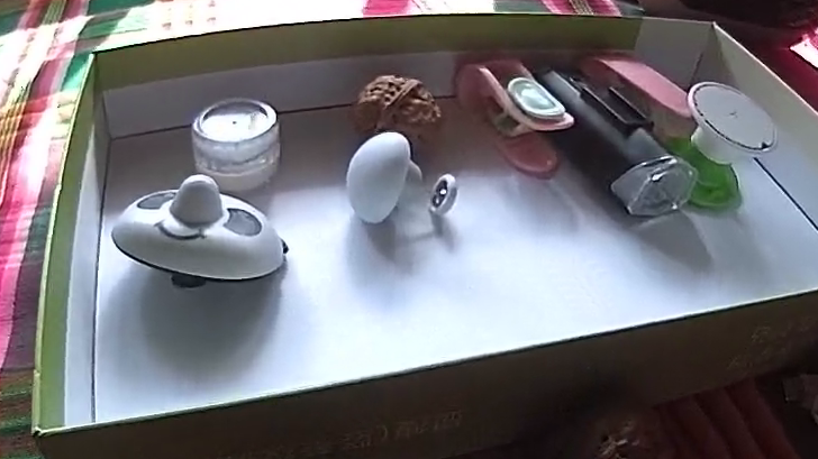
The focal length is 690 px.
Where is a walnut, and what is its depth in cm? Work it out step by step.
Location: (397, 103)
Edges: (356, 102), (439, 107)
Size in pixels = sqrt((439 - 356)^2 + (107 - 102)^2) = 83 px
Physical size ≈ 2.6 cm
Distance from the camera = focal length * physical size / size in pixels = 690 * 2.6 / 83 = 21.6 cm
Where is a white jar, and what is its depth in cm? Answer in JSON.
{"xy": [237, 140], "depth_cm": 18.5}
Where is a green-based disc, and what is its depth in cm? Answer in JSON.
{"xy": [726, 135], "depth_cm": 20.6}
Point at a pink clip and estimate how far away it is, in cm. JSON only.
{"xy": [512, 112], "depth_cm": 21.7}
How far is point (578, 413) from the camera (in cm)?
13.9
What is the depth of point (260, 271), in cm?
16.2
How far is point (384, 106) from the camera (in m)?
0.199
